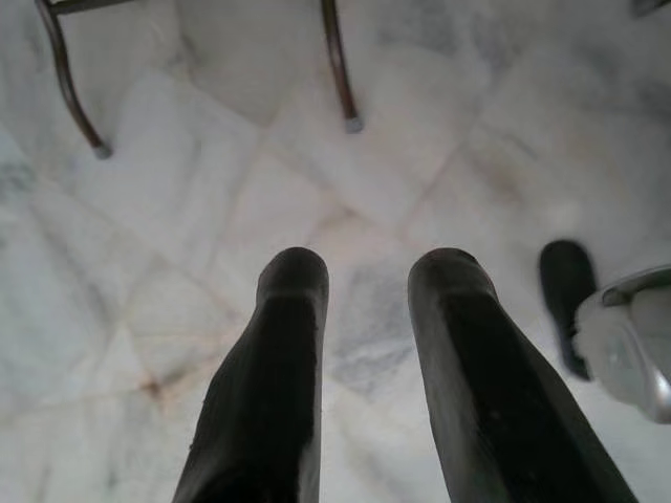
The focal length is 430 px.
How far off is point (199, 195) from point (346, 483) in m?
0.521

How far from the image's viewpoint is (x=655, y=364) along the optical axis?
26.1 centimetres

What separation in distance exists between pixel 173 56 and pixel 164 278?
38.2 cm

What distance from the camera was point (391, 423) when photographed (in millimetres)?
657

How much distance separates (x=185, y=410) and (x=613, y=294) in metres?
0.681

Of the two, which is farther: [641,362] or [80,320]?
[80,320]

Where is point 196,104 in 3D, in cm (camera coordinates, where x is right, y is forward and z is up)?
(-23.3, 71.7, 24.7)

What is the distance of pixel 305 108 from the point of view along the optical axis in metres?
0.659

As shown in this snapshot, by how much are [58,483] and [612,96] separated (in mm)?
1135

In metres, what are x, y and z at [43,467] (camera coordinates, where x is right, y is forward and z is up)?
(-0.566, 0.836, -0.417)

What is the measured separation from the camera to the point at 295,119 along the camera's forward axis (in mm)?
664

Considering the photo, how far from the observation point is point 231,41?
2.303 feet

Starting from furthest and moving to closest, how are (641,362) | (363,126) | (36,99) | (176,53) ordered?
1. (36,99)
2. (176,53)
3. (363,126)
4. (641,362)

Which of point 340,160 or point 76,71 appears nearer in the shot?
point 340,160

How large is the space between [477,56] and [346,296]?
1.285 ft

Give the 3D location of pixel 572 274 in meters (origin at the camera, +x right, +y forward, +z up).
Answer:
(0.301, 0.546, -0.028)

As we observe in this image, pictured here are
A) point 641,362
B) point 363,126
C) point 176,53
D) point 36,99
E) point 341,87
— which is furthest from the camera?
point 36,99

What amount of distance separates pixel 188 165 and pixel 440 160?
1.346 ft

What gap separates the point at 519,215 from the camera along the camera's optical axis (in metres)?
0.590

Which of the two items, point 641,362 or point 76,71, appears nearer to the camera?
point 641,362

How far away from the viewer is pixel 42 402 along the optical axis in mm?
833

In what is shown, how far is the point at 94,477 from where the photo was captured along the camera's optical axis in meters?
0.804

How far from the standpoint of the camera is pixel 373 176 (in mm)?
636
